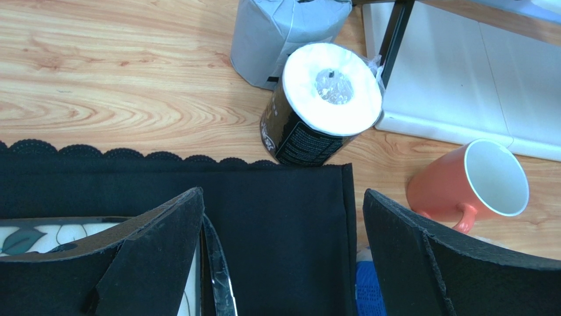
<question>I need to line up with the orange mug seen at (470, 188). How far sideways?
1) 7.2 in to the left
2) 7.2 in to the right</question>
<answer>2) 7.2 in to the right</answer>
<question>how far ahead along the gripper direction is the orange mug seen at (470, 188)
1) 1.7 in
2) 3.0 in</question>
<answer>2) 3.0 in</answer>
